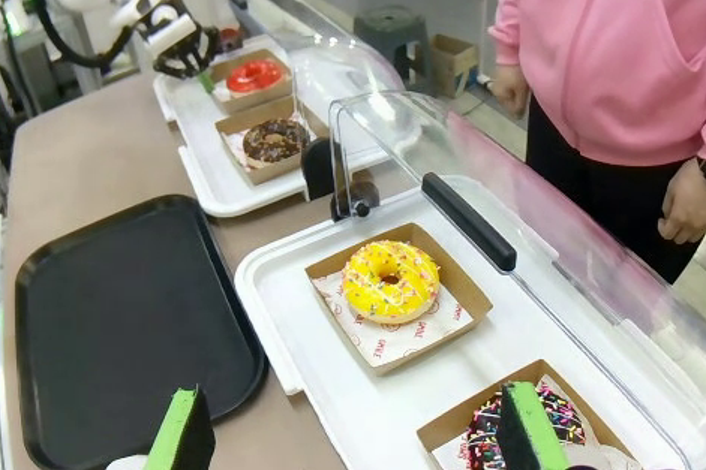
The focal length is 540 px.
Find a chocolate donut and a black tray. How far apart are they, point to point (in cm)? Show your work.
Chocolate donut: pixel (276, 139), depth ≈ 71.8 cm
Black tray: pixel (129, 313), depth ≈ 54.5 cm
Gap in the image plane ≈ 25.1 cm
Depth gap = 71.8 − 54.5 = 17.3 cm
Straight-line distance = √(gap in the image plane² + depth gap²) = √(25.1² + 17.3²) = 30.5 cm
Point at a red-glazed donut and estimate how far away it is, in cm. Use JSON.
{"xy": [260, 74], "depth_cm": 85.1}
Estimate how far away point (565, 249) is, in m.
0.378
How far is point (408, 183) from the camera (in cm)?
68.1
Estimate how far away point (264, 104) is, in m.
0.794
